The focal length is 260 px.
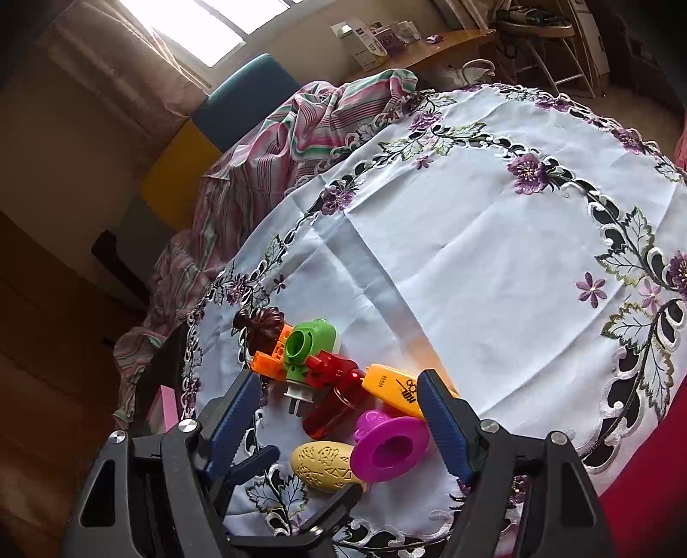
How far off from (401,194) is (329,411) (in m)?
0.26

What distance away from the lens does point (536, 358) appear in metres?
0.14

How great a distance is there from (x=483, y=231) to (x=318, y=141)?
37.8 cm

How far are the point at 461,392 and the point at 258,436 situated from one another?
0.22 meters

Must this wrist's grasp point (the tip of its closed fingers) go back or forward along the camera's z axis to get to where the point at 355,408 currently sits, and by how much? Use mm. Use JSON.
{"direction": "forward", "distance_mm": 80}

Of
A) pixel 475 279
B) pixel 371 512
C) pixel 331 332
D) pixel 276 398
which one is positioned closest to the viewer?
pixel 371 512

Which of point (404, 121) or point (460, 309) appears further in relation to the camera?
point (404, 121)

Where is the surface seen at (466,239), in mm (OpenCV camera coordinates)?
(121, -57, 222)

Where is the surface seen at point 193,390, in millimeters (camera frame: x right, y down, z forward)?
(-248, 155, 389)

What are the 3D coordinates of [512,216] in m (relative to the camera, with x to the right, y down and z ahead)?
(0.164, -0.079, 0.199)

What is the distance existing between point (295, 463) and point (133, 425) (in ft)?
2.58

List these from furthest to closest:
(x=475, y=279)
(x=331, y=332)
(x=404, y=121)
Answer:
(x=404, y=121), (x=331, y=332), (x=475, y=279)

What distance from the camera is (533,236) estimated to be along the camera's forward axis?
0.583ft

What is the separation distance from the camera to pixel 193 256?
0.76m

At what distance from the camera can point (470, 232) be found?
0.729 feet

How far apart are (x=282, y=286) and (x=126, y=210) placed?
1286mm

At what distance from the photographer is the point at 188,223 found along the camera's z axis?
904 millimetres

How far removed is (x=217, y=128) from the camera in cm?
72.9

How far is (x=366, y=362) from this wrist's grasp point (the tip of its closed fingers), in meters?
0.10

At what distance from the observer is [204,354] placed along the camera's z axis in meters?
0.42

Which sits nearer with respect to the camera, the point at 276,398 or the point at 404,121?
the point at 276,398

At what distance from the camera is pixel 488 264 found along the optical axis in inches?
7.76

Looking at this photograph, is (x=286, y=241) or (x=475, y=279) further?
(x=286, y=241)

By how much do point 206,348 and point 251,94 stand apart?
0.85 meters

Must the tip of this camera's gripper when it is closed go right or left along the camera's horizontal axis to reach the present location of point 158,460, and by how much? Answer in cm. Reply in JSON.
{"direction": "left", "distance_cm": 5.5}

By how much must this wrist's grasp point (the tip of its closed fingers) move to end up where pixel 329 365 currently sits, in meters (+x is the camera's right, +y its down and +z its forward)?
(-0.007, 0.016, 0.080)

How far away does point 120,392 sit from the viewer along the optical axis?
0.72 metres
